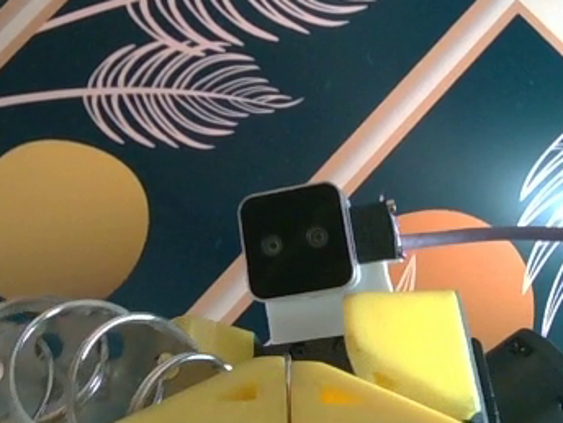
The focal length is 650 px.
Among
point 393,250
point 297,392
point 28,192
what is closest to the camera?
point 297,392

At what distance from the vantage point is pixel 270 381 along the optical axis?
0.278ft

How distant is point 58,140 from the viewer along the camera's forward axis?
65.3 centimetres

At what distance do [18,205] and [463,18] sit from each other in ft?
1.65

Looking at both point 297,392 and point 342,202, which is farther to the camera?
point 342,202

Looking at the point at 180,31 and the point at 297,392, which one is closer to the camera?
the point at 297,392

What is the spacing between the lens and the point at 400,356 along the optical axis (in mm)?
152

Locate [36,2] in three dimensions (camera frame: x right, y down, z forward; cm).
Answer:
(-25.1, -21.4, 64.4)

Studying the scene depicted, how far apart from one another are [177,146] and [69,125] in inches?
4.41

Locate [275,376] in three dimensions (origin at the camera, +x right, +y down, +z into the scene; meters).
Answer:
(-0.001, 0.021, 0.086)

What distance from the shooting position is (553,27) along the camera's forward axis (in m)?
0.69

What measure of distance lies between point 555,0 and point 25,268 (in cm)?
62.5

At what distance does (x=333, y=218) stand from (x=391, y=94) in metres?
0.46

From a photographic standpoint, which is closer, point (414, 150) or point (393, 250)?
point (393, 250)

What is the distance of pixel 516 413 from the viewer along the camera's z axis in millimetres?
274

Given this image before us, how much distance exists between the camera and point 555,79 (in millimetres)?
689

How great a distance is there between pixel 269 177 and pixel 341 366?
458 millimetres

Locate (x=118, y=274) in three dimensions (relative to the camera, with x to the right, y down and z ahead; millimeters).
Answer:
(-166, 63, 665)

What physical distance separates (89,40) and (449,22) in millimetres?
378

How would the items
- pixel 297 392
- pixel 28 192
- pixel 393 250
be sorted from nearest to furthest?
pixel 297 392 → pixel 393 250 → pixel 28 192

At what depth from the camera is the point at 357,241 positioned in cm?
24.6

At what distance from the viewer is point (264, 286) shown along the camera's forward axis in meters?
0.24

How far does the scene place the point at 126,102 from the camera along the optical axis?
2.154 feet
